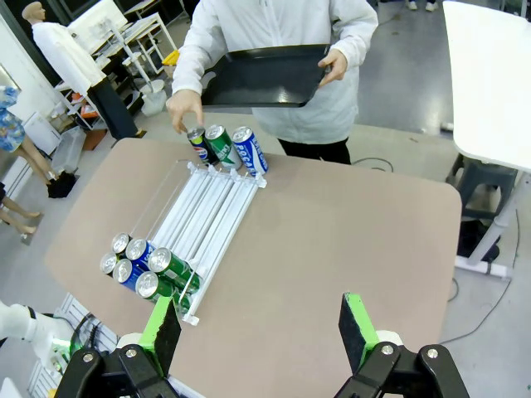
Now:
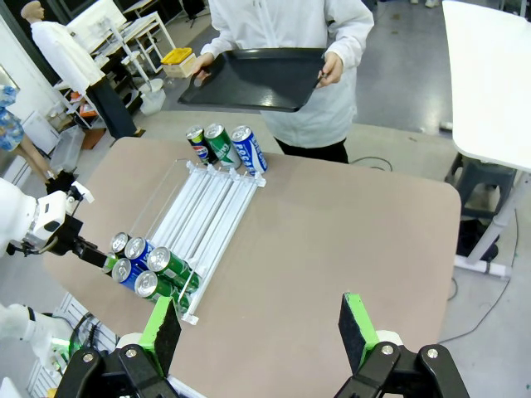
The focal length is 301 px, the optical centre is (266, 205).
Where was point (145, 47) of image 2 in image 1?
[146, 48]
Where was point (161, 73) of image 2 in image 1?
[162, 74]
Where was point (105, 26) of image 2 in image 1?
[106, 27]
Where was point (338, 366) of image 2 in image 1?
[338, 366]
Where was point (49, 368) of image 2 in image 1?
[50, 369]
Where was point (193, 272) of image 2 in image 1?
[194, 273]
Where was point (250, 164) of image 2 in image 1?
[251, 165]
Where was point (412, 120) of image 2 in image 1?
[413, 121]
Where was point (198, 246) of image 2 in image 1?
[199, 247]
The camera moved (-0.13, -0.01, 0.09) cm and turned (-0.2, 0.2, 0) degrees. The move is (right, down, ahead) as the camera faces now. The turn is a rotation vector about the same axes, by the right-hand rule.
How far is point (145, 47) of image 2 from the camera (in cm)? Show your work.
Match in image 1: (146, 48)
Lens distortion: too large to triangulate
Depth ≈ 339.6 cm
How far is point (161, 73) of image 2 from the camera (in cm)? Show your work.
Match in image 1: (162, 74)
Lens distortion: too large to triangulate
Depth ≈ 343.7 cm
